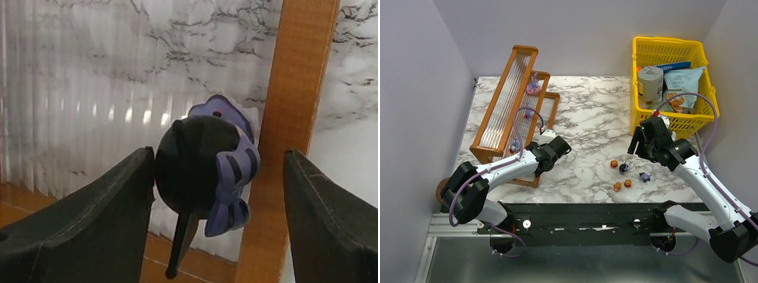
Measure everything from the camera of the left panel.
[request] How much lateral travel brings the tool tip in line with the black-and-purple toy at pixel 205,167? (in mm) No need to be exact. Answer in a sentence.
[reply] To be in line with the black-and-purple toy at pixel 205,167, the fingertips should slide 3 millimeters left.
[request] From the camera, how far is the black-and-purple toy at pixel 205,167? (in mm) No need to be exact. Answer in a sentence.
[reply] The estimated depth of the black-and-purple toy at pixel 205,167 from the camera is 137 millimeters.
